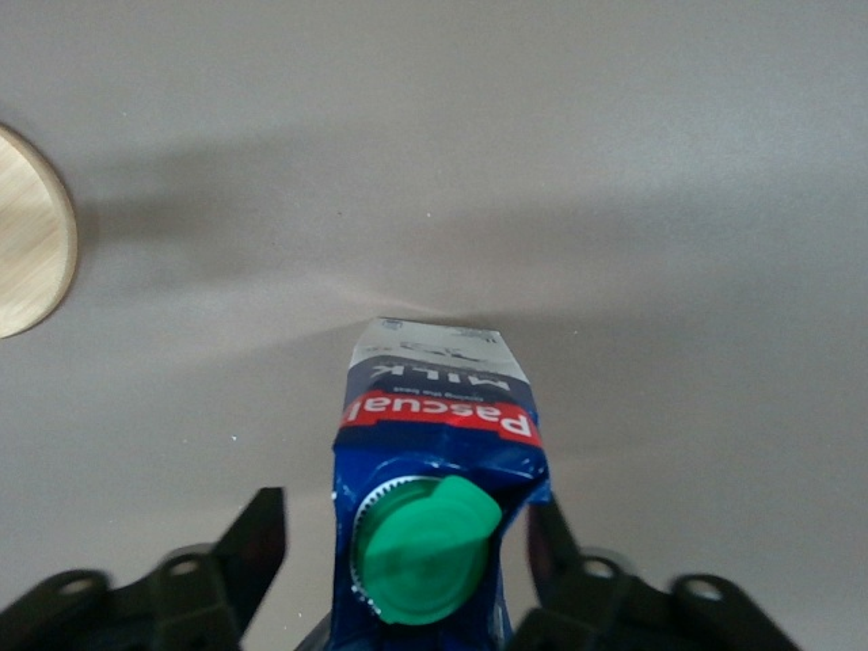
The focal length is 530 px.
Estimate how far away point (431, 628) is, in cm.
12.7
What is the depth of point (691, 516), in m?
0.337
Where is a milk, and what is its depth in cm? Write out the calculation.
Location: (431, 434)
Edge pixels: (332, 483), (550, 492)
Span in the image = √((550 - 332)² + (492 - 483)²) = 218 px
Physical span ≈ 5.4 cm
Distance from the camera = focal length × physical span / span in the image = 530 × 5.4 / 218 = 13.1 cm
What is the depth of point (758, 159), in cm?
29.4
